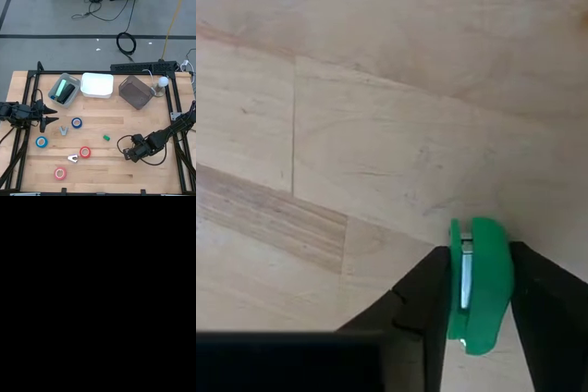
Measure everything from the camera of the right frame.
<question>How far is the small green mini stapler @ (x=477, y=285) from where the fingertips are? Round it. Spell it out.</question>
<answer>two centimetres</answer>
